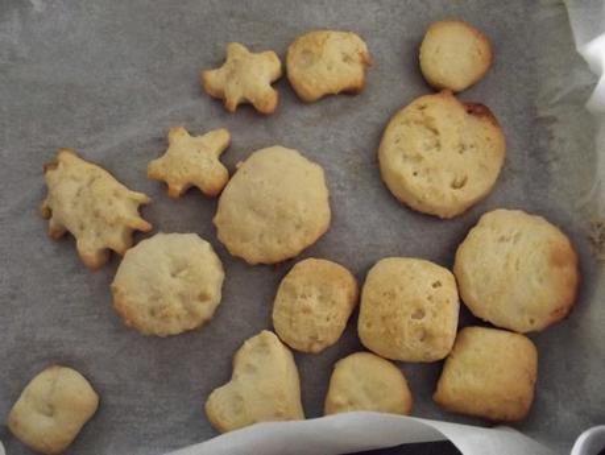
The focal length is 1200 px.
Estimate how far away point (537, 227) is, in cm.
54.1
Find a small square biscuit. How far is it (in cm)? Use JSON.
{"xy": [489, 375], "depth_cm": 52.9}
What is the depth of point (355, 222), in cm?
56.2
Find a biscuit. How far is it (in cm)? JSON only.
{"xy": [442, 154], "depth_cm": 55.7}
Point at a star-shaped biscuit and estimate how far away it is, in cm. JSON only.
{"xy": [193, 162], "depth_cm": 55.8}
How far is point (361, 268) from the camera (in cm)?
55.9
